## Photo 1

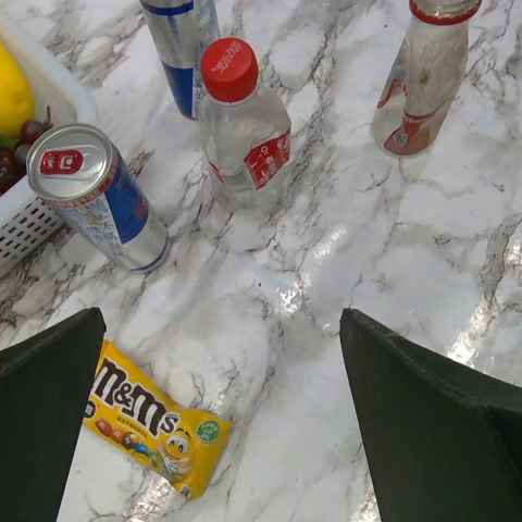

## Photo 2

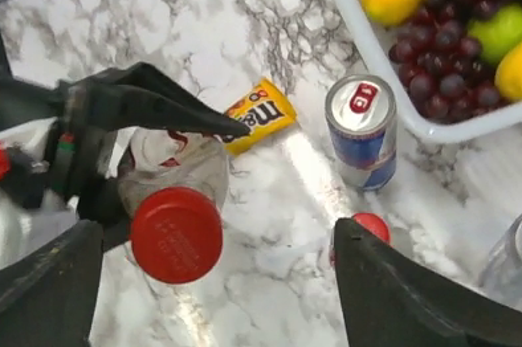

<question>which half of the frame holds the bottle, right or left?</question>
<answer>left</answer>
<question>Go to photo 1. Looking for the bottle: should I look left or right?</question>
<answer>right</answer>
